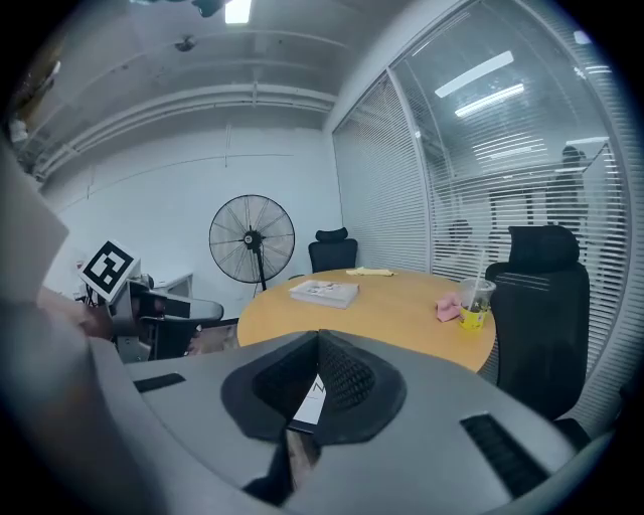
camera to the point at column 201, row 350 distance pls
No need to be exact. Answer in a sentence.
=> In this image, the depth of the point at column 201, row 350 is roughly 1.2 m.
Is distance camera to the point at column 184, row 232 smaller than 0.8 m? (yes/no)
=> No.
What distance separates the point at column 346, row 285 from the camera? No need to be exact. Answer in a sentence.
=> The point at column 346, row 285 sits 0.7 m from the camera.
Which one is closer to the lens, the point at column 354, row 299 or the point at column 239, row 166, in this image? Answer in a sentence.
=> Between the point at column 354, row 299 and the point at column 239, row 166, the one more in the foreground is the point at column 354, row 299.
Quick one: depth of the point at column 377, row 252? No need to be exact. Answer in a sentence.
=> As far as I can tell, the point at column 377, row 252 is 1.3 m from the camera.
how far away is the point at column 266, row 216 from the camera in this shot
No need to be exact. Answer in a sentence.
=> From where the picture was taken, the point at column 266, row 216 is about 1.3 m away.
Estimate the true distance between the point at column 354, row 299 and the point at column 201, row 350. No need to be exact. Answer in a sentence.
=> The point at column 201, row 350 lies at a distance from the point at column 354, row 299 of about 1.7 m.
